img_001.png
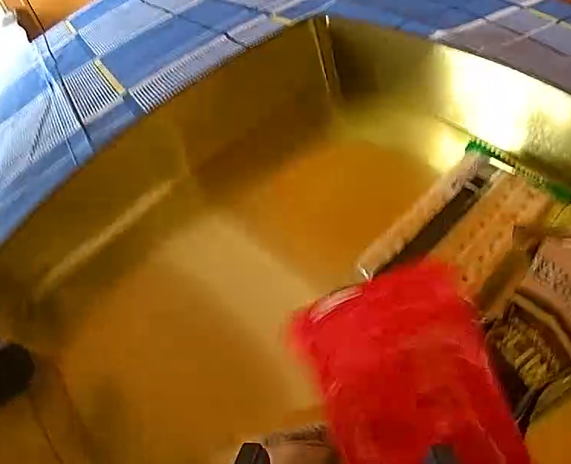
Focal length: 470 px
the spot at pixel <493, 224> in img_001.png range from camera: 181mm
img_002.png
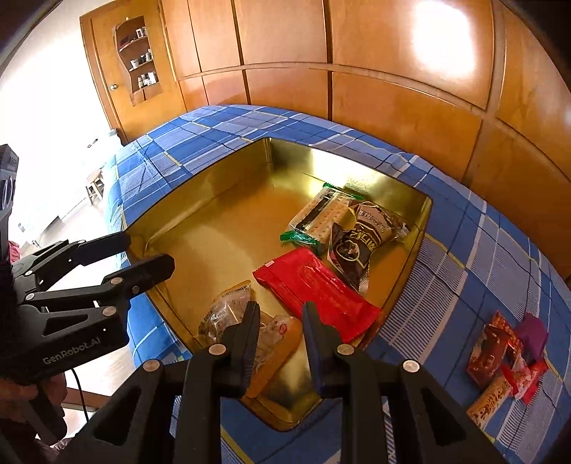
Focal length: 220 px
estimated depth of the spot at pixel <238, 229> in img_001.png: 247mm
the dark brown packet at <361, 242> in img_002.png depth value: 199mm
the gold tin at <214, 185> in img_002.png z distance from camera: 311mm
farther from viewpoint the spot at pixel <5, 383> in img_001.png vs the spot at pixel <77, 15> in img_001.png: the spot at pixel <77, 15> in img_001.png
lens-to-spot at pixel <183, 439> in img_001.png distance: 180mm
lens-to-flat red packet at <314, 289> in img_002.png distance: 197mm
